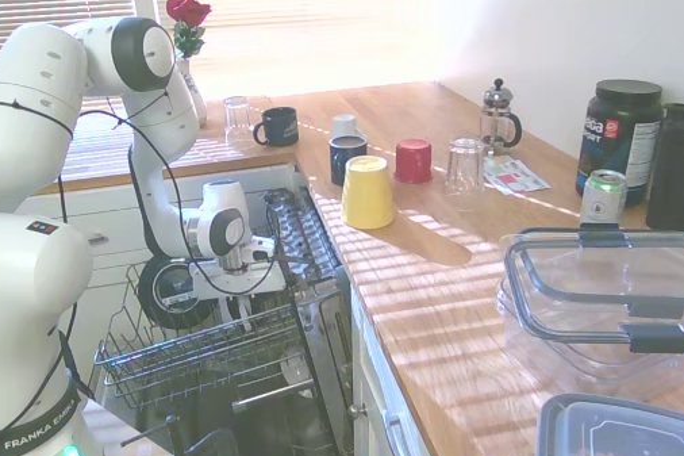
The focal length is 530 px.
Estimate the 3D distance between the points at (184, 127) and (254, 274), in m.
0.403
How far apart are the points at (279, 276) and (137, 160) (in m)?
0.392
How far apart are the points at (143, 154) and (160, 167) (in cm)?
3.4
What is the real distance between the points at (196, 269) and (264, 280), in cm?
14.4
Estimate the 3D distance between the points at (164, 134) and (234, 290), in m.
0.425
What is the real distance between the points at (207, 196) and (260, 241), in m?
0.163
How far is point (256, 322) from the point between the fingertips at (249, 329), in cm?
3.1
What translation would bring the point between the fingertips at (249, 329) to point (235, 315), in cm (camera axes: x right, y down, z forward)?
-2.7, -3.6, -2.1
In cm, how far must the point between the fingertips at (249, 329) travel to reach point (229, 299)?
9.0
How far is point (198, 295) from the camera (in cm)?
112.7
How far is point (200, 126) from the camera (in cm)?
86.6
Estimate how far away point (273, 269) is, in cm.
110.7
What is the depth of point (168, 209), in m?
1.002
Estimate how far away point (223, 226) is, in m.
0.966
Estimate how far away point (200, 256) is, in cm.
98.8
